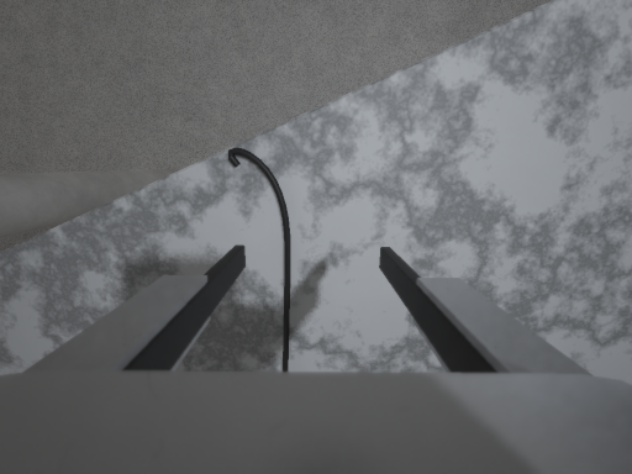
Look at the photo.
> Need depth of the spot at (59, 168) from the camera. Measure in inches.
38.5
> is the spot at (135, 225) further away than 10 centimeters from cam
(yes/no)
yes
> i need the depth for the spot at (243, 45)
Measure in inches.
34.4
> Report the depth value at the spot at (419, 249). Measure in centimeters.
25.7
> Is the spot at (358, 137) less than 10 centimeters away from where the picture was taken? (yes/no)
no
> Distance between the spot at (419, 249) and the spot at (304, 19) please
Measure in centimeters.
92.2
